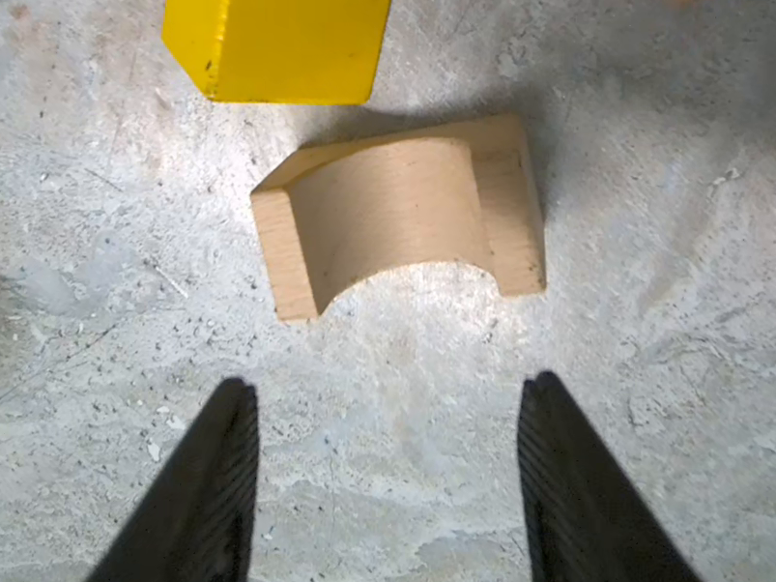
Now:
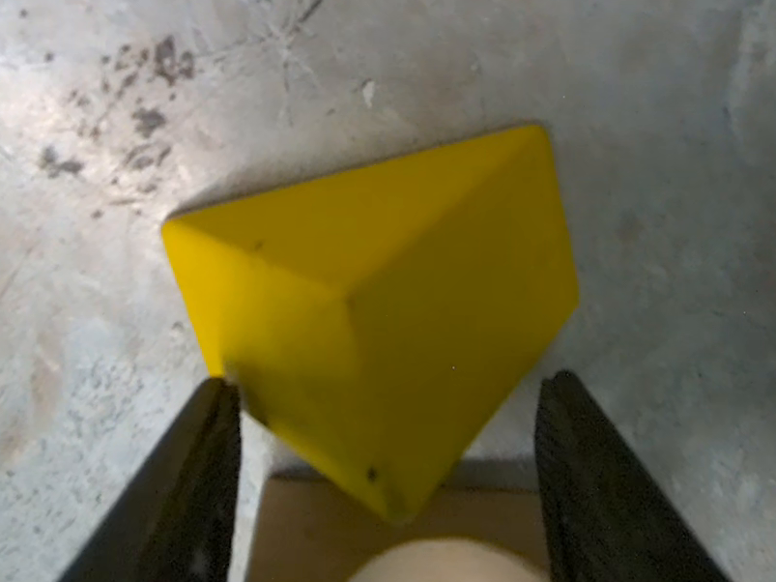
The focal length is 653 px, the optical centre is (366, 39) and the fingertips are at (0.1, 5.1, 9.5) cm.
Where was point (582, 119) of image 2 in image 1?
out of view
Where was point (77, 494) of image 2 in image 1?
[197, 189]
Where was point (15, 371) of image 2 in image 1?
[149, 115]
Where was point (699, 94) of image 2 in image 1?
out of view
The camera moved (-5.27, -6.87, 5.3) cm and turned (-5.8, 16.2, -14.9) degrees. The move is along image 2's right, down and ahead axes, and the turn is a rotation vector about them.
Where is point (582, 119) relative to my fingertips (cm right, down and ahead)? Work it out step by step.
In image 1: out of view, so can't triangulate
Depth by eye ≈ 9.4 cm
Right of the camera = (x − centre x) × depth / focal length = (582 − 366) × 9.4 / 653 = 3.1 cm
Down from the camera = (y − centre y) × depth / focal length = (119 − 39) × 9.4 / 653 = 1.2 cm
From the fingertips = (right, down, depth) − fingertips = (3.1, 1.2, 9.4) − (0.1, 5.1, 9.5) = (3.0, -3.9, -0.1) cm
Is that point where the fingertips would close? no
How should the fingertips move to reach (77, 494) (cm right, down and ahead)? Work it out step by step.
In image 1: (197, 189)
Lens distortion: small
Corrected for the turn = (197, 189) rotated by (5.8, -16.2, 14.9) degrees = (-45, 57)
Shift in y = 57 − 494 = -437 px
Pixels from centre = 57 − 39 = 18 px
Depth = (focal length × move down − pixels from centre × move ahead) / shift = (653 × (-6.87) − 18 × 5.3) / (-437) = (-4486.11 − 95.4) / (-437) = -4581.51 / (-437) = 10.5 cm
Right of the camera ≈ -4.7 cm
Down from the camera ≈ 6.8 cm
From the fingertips = (right, down, depth) − fingertips = (-4.7, 6.8, 10.5) − (0.1, 5.1, 9.5) = (-4.8, 1.7, 1.0) cm
Is that point where the fingertips would close? no
